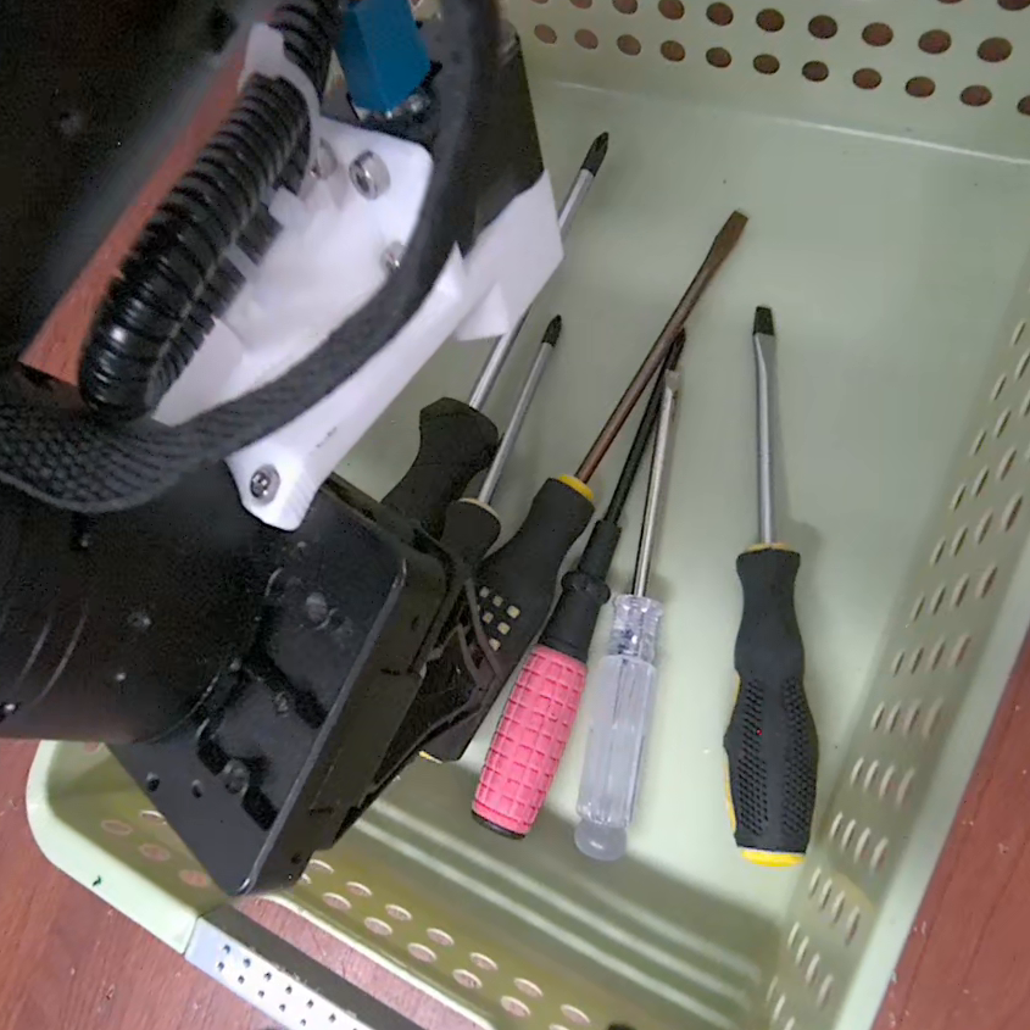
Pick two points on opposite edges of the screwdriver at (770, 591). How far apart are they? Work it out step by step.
Actual size ≈ 15.7 cm
Endpoints: (770, 311), (770, 866)
Apparent size = 866 − 311 = 555 px
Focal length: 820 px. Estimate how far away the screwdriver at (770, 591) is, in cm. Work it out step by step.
Distance from the camera = focal length × actual size / apparent size = 820 × 15.7 / 555 = 23.2 cm
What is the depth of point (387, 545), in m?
0.137
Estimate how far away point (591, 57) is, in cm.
27.6
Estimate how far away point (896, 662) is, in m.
0.223
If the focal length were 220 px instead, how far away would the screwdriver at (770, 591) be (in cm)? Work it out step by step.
Distance from the camera = focal length × actual size / apparent size = 220 × 15.7 / 555 = 6.2 cm
